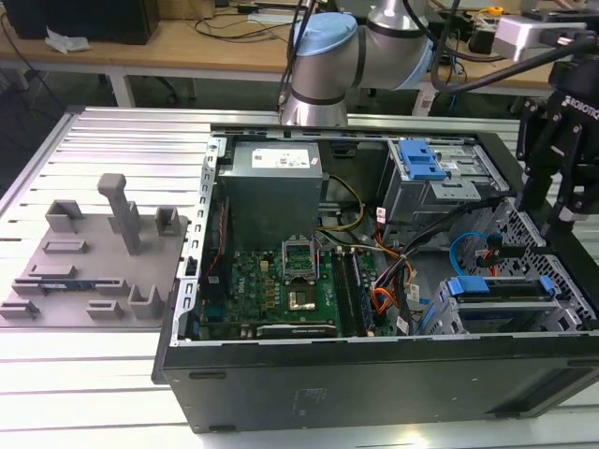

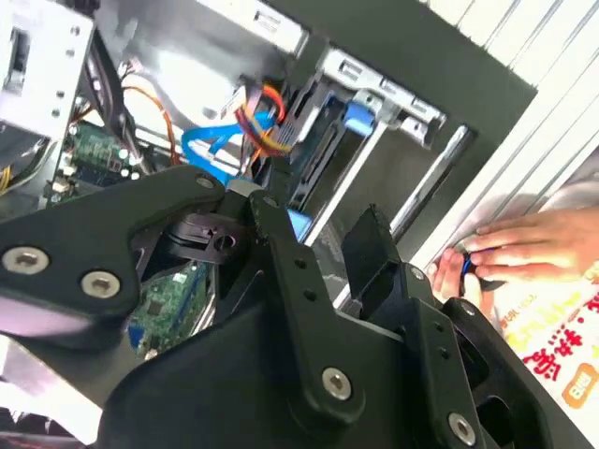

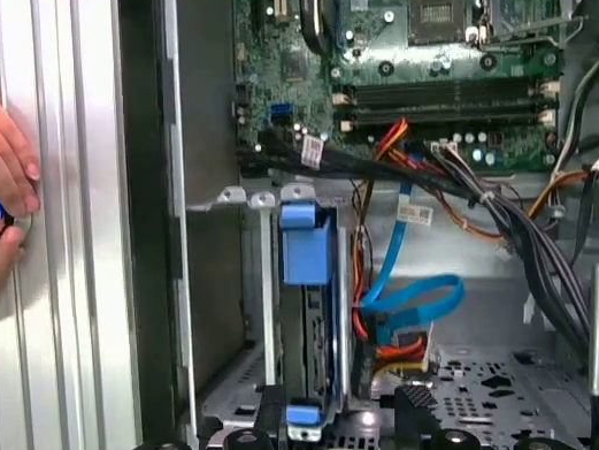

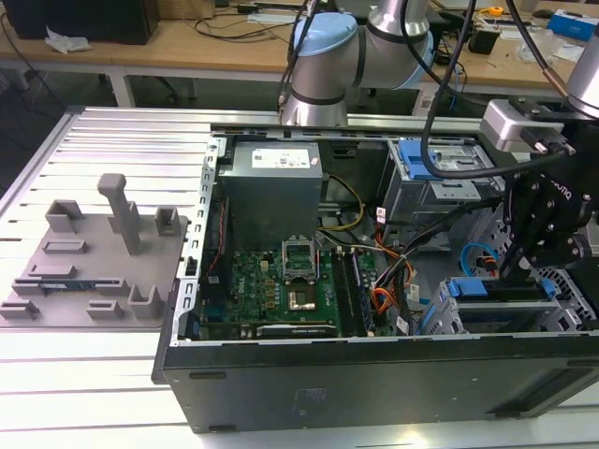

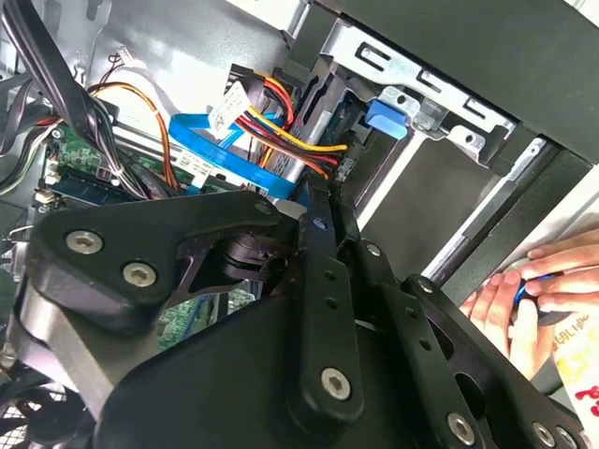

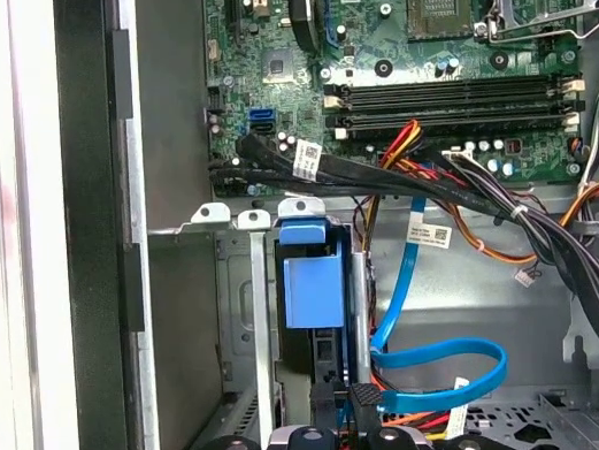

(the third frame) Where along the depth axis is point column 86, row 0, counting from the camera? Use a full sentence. The range from the camera to point column 86, row 0 is 413 mm.
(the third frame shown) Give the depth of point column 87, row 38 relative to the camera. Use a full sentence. Point column 87, row 38 appears at a camera distance of 415 mm.
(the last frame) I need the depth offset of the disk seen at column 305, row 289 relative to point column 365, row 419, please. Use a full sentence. The distance from the camera to the disk seen at column 305, row 289 exceeds that to point column 365, row 419 by 32 mm.
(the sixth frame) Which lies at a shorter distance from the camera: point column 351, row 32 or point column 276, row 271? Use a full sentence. Of point column 351, row 32 and point column 276, row 271, the camera is closer to point column 276, row 271.
